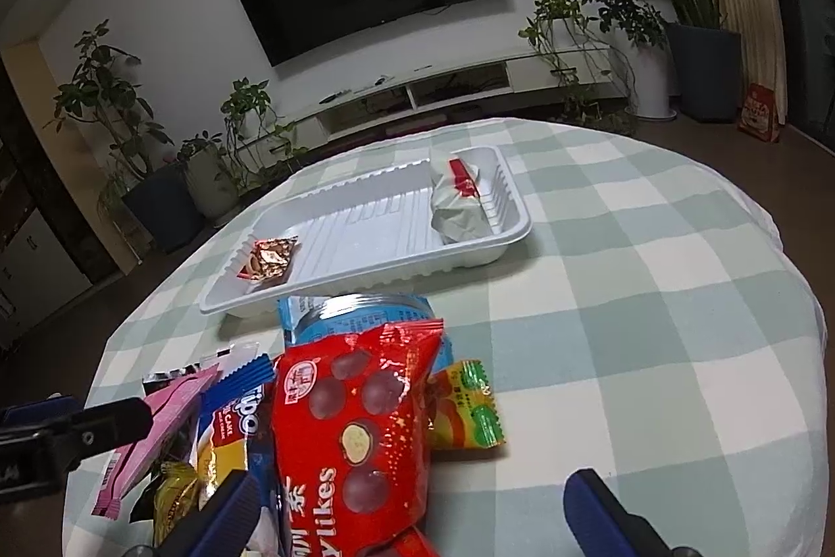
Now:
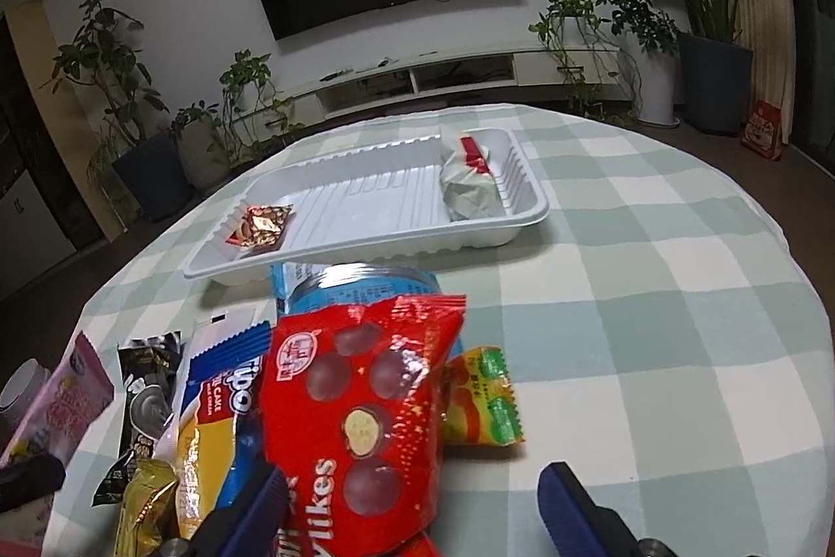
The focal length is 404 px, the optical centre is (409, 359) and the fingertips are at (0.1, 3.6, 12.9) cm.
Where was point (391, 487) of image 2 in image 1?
[382, 489]
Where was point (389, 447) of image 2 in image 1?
[379, 455]
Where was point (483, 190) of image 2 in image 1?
[468, 213]
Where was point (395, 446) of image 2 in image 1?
[384, 453]
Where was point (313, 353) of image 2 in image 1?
[314, 379]
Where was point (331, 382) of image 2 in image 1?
[329, 402]
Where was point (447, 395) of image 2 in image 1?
[433, 406]
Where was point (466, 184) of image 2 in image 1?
[453, 208]
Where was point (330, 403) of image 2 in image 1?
[330, 421]
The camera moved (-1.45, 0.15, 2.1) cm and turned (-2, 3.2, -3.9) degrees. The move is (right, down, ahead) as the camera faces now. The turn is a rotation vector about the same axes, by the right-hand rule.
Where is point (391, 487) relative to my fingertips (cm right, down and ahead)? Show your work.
In image 1: (382, 489)
Lens distortion: small
With the camera's turn undone = (382, 489) rotated by (2, -3.2, 3.9) degrees = (351, 471)
Parallax in x = 351 - 391 = -40 px
Pixels from centre = 351 - 409 = -58 px
Depth = (focal length * move right - pixels from centre * move ahead) / parallax = (404 * (-1.45) - (-58) * 2.1) / (-40) = (-585.8 - (-121.8)) / (-40) = -464 / (-40) = 11.6 cm
Right of the camera = (x - centre x) * depth / focal length = (391 - 409) * 11.6 / 404 = -0.5 cm
Down from the camera = (y - centre y) * depth / focal length = (487 - 359) * 11.6 / 404 = 3.7 cm
Offset = (right, down, depth) - fingertips = (-0.5, 3.7, 11.6) - (0.1, 3.6, 12.9) = (-0.6, 0.1, -1.3) cm
If I closed now, would that point be between the fingertips? yes
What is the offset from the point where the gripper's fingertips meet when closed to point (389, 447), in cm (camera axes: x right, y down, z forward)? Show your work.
In image 1: (379, 455)
Lens distortion: small
With the camera's turn undone = (379, 455) rotated by (2, -3.2, 3.9) degrees = (351, 438)
Parallax in x = 351 - 389 = -38 px
Pixels from centre = 351 - 409 = -58 px
Depth = (focal length * move right - pixels from centre * move ahead) / parallax = (404 * (-1.45) - (-58) * 2.1) / (-38) = (-585.8 - (-121.8)) / (-38) = -464 / (-38) = 12.2 cm
Right of the camera = (x - centre x) * depth / focal length = (389 - 409) * 12.2 / 404 = -0.6 cm
Down from the camera = (y - centre y) * depth / focal length = (447 - 359) * 12.2 / 404 = 2.7 cm
Offset = (right, down, depth) - fingertips = (-0.6, 2.7, 12.2) - (0.1, 3.6, 12.9) = (-0.7, -0.9, -0.7) cm
If I closed now, would that point be between the fingertips? maybe
